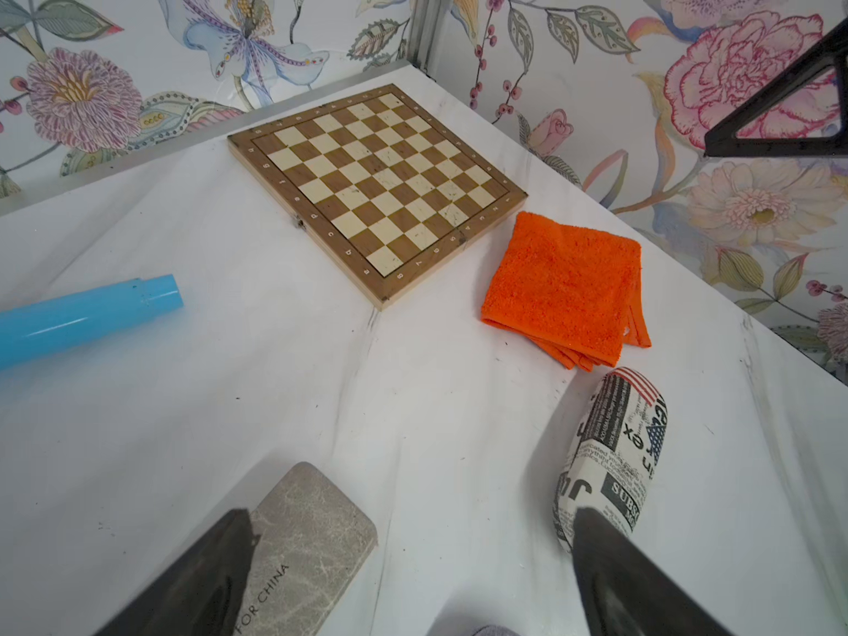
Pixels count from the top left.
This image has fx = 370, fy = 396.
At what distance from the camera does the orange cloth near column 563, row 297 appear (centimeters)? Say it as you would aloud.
Thirty-five centimetres
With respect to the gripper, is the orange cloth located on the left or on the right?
Right
